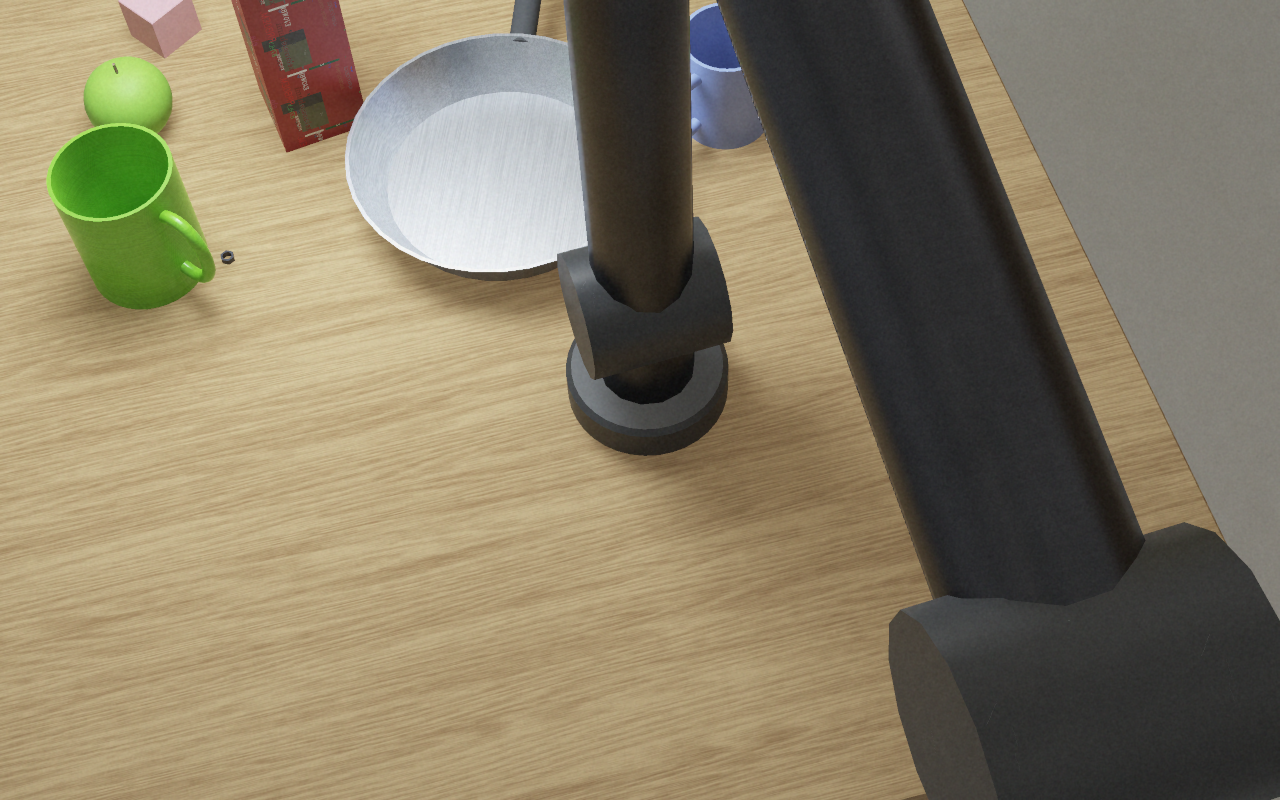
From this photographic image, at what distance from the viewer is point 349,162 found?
135.6cm

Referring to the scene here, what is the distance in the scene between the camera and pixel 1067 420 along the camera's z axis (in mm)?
543

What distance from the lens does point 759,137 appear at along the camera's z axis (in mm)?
1416

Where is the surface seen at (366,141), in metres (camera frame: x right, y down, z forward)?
(-0.217, -0.205, 1.383)

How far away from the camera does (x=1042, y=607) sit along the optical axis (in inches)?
20.54

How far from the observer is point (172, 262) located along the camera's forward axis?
131.4 centimetres

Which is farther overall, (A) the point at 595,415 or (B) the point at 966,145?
(A) the point at 595,415

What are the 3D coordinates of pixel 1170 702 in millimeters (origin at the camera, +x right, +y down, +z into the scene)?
(154, 88, 504)

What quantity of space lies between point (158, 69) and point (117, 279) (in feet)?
0.67

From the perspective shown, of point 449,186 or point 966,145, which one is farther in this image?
point 449,186

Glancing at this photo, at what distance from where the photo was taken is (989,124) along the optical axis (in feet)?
4.65

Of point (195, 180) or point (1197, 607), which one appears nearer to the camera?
point (1197, 607)

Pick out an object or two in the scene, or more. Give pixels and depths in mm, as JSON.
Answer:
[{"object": "pan", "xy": [474, 155], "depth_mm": 1408}, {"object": "block", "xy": [161, 23], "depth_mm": 1450}]

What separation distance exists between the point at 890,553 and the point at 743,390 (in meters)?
0.17

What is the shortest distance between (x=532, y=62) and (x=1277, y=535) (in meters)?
1.31

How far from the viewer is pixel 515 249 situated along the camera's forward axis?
135.8cm

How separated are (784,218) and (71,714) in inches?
25.29

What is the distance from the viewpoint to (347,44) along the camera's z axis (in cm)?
135.1
